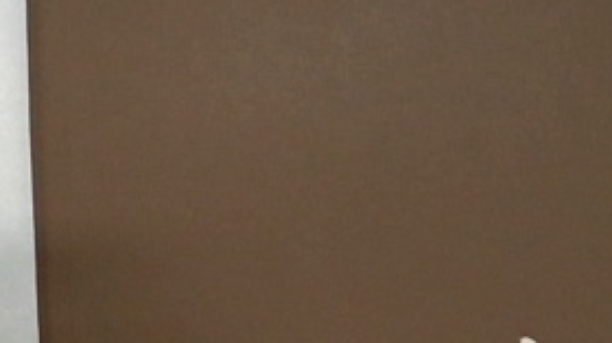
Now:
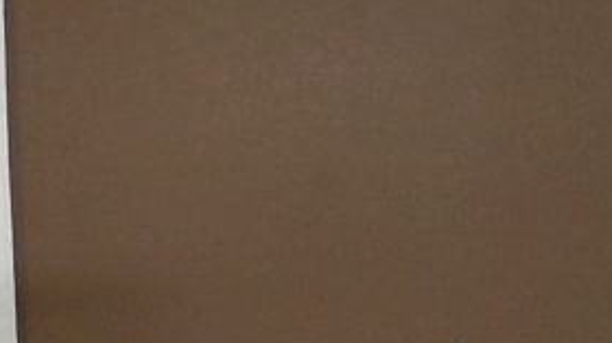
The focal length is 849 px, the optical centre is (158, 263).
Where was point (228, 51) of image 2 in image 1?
[279, 3]
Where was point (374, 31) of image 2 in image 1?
out of view
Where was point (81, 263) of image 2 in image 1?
[111, 241]
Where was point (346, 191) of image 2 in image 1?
[408, 162]
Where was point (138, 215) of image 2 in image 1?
[175, 188]
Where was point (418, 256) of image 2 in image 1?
[487, 236]
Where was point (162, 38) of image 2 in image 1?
out of view
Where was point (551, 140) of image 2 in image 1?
out of view
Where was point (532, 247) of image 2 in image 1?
out of view
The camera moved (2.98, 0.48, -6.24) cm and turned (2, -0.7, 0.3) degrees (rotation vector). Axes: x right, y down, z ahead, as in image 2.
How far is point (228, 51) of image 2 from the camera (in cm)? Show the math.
In image 1: (279, 3)
Lens distortion: small
Corrected for the turn = (279, 3) rotated by (-2, 0.7, -0.3) degrees = (287, 34)
Disparity in x = 287 - 228 = 59 px
Pixels from centre = 287 - 158 = 129 px
Depth = (focal length × move right - pixels from centre × move ahead) / disparity = (849 × 2.98 - 129 × (-6.24)) / 59 = (2530.02 - (-804.96)) / 59 = 3334.98 / 59 = 56.5 cm
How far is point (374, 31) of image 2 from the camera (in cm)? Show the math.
In image 1: out of view, so can't triangulate
Depth ≈ 56.2 cm
